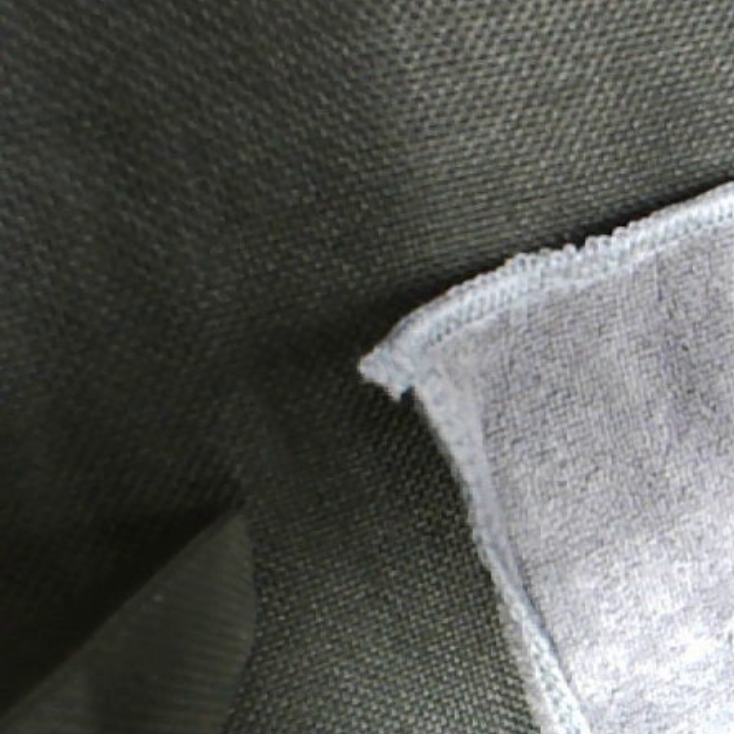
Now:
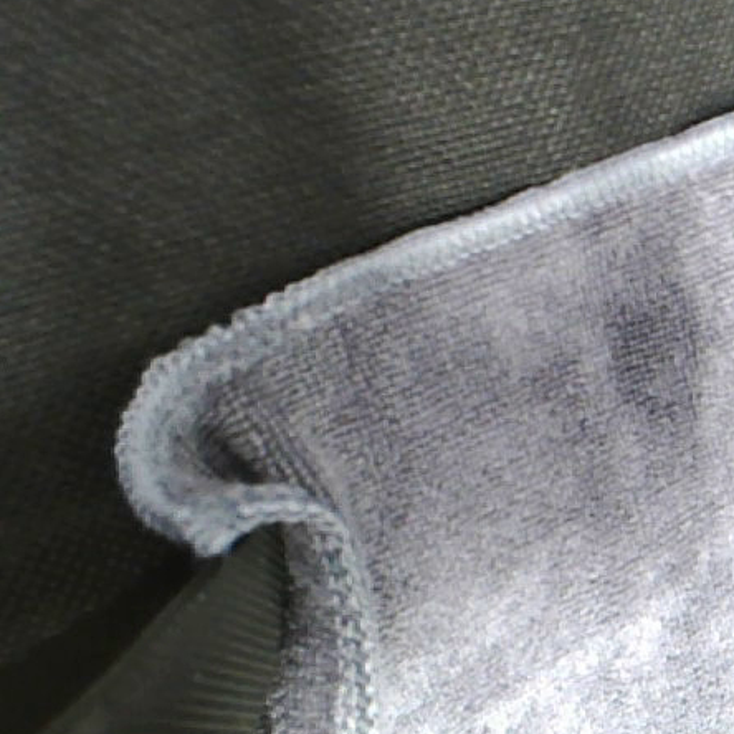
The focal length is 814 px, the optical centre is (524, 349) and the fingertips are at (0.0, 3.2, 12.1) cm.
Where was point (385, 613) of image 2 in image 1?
[668, 516]
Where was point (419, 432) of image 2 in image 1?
[702, 360]
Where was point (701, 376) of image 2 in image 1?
out of view
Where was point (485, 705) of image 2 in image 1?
[732, 614]
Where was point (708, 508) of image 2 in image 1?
out of view
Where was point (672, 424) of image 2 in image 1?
out of view
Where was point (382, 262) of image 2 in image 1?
[699, 209]
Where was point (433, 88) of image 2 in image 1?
out of view
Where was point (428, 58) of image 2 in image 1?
out of view
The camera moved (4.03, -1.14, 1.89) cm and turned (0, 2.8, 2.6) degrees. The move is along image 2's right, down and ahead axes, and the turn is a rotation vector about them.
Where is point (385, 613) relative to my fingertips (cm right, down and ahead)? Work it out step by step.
In image 1: (668, 516)
Lens distortion: small
Without the rotation = (668, 516) rotated by (0, -2.8, -2.6) degrees = (635, 509)
Parallax in x = 635 − 385 = 250 px
Pixels from centre = 635 − 524 = 111 px
Depth = (focal length × move right − pixels from centre × move ahead) / parallax = (814 × 4.03 − 111 × 1.89) / 250 = (3280.42 − 209.79) / 250 = 3070.63 / 250 = 12.3 cm
Right of the camera = (x − centre x) × depth / focal length = (385 − 524) × 12.3 / 814 = -2.1 cm
Down from the camera = (y − centre y) × depth / focal length = (613 − 349) × 12.3 / 814 = 4.0 cm
From the fingertips = (right, down, depth) − fingertips = (-2.1, 4.0, 12.3) − (0.0, 3.2, 12.1) = (-2.1, 0.8, 0.2) cm
Between the fingers? maybe
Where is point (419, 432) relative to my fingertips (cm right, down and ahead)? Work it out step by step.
In image 1: (702, 360)
Lens distortion: small
Without the rotation = (702, 360) rotated by (0, -2.8, -2.6) degrees = (661, 353)
Parallax in x = 661 − 419 = 242 px
Pixels from centre = 661 − 524 = 137 px
Depth = (focal length × move right − pixels from centre × move ahead) / parallax = (814 × 4.03 − 137 × 1.89) / 242 = (3280.42 − 258.93) / 242 = 3021.49 / 242 = 12.5 cm
Right of the camera = (x − centre x) × depth / focal length = (419 − 524) × 12.5 / 814 = -1.6 cm
Down from the camera = (y − centre y) × depth / focal length = (432 − 349) × 12.5 / 814 = 1.3 cm
From the fingertips = (right, down, depth) − fingertips = (-1.6, 1.3, 12.5) − (0.0, 3.2, 12.1) = (-1.6, -1.9, 0.4) cm
Between the fingers? maybe
